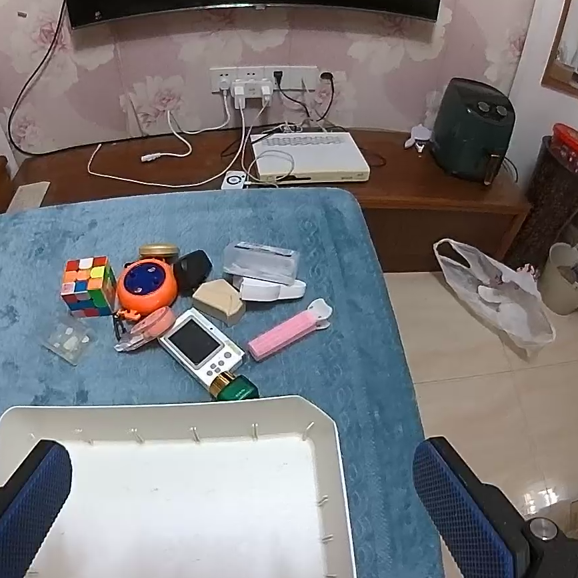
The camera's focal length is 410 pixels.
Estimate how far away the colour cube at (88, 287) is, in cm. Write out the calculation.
Physical size ≈ 7.3 cm
Opposite edges: (88, 258), (88, 317)
Apparent size = 317 − 258 = 59 px
Depth = focal length × physical size / apparent size = 410 × 7.3 / 59 = 50.7 cm
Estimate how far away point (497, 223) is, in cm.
114.9
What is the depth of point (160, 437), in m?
0.40
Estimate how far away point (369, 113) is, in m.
1.23
